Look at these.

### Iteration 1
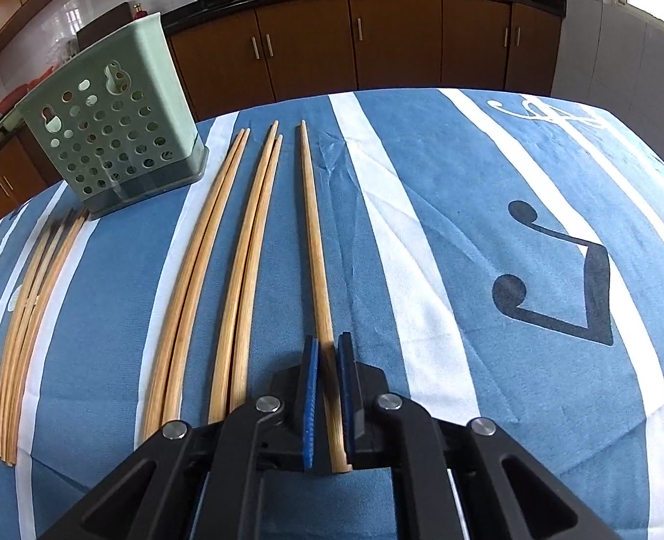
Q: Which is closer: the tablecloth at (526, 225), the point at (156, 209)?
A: The tablecloth at (526, 225)

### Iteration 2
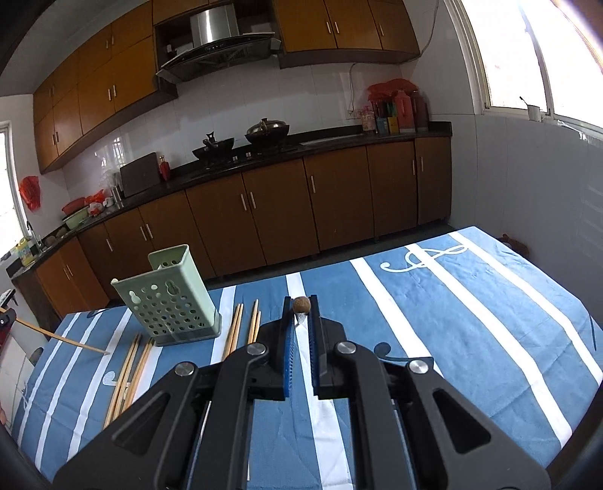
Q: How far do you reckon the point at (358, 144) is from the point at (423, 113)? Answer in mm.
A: Approximately 755mm
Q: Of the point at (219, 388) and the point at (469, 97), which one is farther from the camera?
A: The point at (469, 97)
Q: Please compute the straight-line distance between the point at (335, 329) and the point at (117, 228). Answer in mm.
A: Approximately 1786mm
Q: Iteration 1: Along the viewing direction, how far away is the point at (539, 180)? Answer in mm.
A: Approximately 187mm
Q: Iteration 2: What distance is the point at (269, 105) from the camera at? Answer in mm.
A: Approximately 1617mm
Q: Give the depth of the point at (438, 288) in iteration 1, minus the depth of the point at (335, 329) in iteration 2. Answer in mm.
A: 52mm
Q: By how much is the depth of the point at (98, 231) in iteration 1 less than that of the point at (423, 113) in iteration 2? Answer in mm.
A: 1241mm
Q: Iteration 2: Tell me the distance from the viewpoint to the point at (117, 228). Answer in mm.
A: Approximately 1279mm
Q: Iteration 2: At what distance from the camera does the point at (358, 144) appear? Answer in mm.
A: Approximately 1318mm
